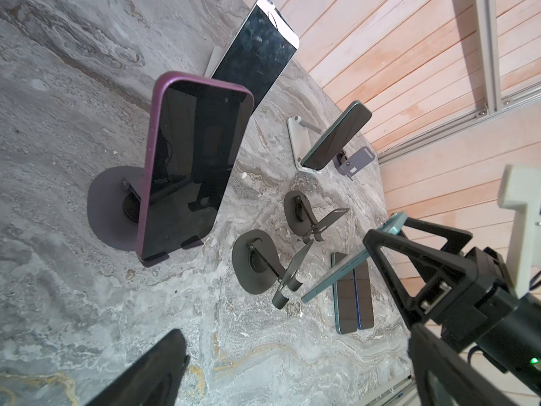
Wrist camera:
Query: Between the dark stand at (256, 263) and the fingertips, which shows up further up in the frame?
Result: the dark stand at (256, 263)
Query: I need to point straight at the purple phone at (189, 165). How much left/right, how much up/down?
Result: 3.0 inches to the left, 1.6 inches up
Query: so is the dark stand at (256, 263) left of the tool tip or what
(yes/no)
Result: yes
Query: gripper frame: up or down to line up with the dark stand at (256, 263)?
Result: down
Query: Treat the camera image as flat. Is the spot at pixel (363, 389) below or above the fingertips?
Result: below
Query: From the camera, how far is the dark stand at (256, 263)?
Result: around 12.7 inches
